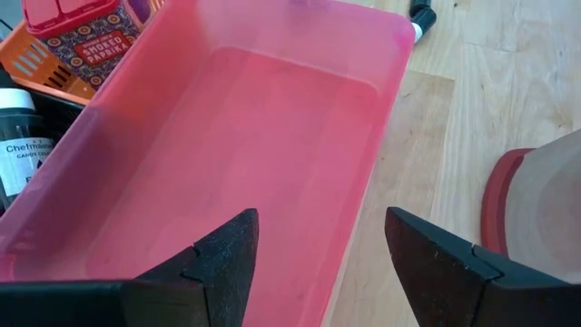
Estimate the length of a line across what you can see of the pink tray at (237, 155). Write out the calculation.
True span ≈ 20.6 cm
Edges: (73, 123), (368, 178)
Span in pixels = √((368 − 73)² + (178 − 123)²) = 300 px
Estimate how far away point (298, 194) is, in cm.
22.7
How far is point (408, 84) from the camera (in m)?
0.259
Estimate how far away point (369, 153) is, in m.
0.231
